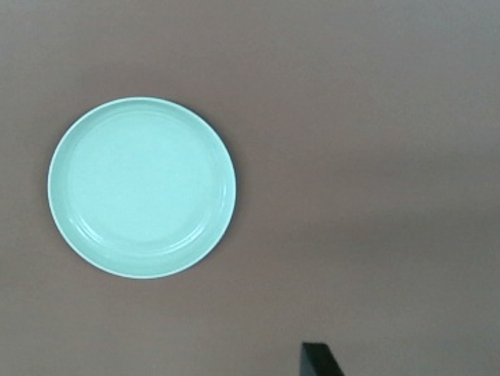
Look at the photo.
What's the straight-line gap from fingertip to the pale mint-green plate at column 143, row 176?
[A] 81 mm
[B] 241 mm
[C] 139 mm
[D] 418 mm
D
